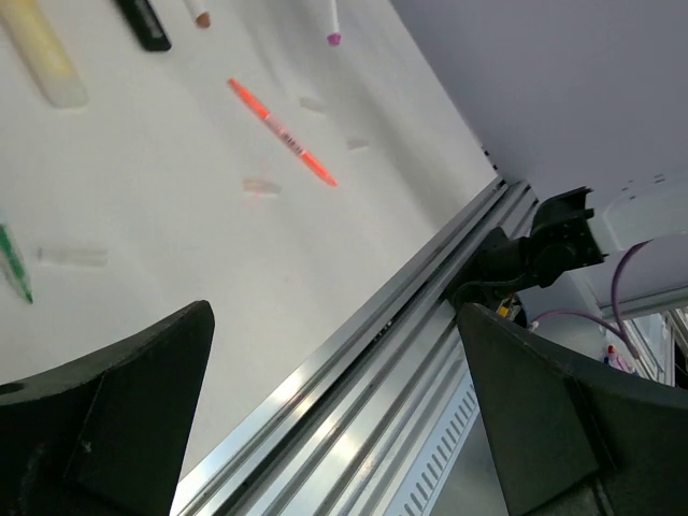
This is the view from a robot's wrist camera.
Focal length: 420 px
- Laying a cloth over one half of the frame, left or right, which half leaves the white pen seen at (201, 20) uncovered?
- Right.
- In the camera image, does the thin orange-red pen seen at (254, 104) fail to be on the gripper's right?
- Yes.
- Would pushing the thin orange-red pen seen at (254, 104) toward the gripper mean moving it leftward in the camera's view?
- No.
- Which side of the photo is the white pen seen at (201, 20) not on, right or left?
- Right.
